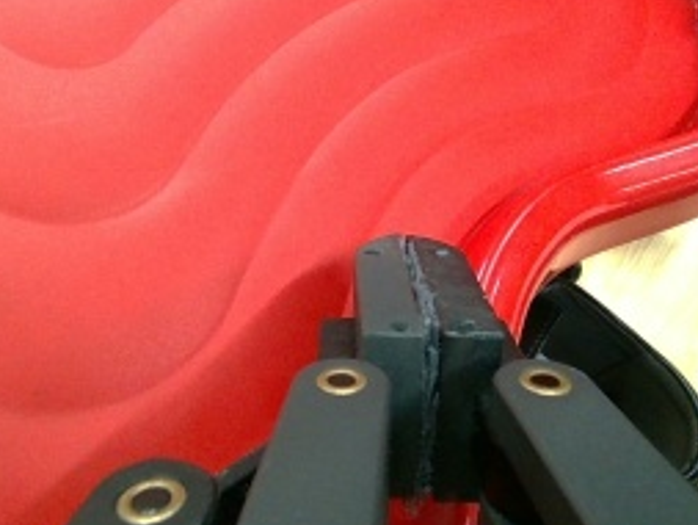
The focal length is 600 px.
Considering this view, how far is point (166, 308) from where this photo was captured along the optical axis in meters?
0.13

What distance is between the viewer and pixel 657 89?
0.586 ft

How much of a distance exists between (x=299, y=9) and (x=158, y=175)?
56 mm

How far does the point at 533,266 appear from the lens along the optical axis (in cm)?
11.4

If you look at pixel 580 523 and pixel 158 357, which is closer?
pixel 580 523

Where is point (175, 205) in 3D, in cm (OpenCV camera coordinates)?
(-3.9, -1.3, 13.4)

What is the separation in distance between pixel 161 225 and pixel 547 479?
99mm

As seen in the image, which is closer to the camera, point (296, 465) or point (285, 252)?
point (296, 465)

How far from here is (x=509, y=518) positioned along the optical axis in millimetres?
76

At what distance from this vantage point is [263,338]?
137 mm

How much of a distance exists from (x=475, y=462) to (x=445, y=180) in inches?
3.31

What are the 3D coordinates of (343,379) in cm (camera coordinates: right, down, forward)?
(-0.1, 1.5, 7.7)

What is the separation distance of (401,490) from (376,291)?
0.03m

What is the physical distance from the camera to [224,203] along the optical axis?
138 mm

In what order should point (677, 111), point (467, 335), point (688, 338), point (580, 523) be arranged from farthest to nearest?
point (688, 338)
point (677, 111)
point (467, 335)
point (580, 523)

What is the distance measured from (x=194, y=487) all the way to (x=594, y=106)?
156 mm

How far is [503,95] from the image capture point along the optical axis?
0.546 ft

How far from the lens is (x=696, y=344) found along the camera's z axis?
47.8cm

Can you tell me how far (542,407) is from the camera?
69 mm

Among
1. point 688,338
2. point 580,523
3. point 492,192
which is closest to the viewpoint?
point 580,523

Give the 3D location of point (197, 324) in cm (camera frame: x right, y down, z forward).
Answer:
(-3.4, 1.4, 13.2)

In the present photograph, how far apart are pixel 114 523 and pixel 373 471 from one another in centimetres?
2.5

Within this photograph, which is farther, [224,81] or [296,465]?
[224,81]
